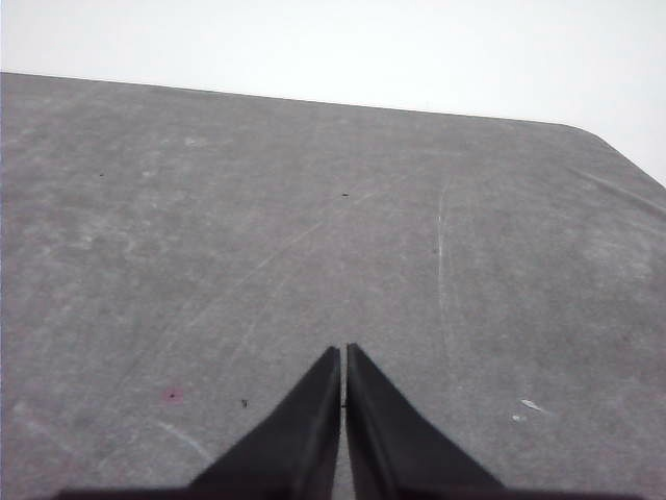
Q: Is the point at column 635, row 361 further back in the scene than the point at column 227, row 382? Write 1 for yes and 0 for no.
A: 1
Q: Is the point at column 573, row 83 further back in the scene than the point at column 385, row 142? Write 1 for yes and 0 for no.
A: 1
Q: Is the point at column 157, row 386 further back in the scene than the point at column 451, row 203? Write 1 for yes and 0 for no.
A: 0
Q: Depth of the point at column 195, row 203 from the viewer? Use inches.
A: 16.0
